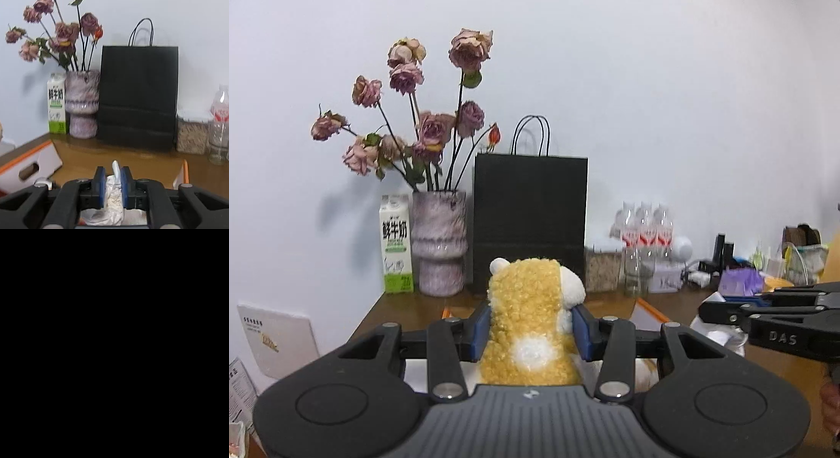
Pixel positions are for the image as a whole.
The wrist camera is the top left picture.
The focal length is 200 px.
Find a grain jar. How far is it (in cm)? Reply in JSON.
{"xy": [192, 131], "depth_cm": 57.8}
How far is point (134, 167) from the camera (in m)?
0.437
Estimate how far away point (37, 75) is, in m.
0.871
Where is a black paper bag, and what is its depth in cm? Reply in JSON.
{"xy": [138, 94], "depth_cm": 61.1}
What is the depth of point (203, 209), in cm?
6.4
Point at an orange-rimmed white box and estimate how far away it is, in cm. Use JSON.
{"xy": [23, 166], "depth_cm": 38.6}
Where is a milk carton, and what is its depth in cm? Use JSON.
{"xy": [56, 106], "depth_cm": 74.7}
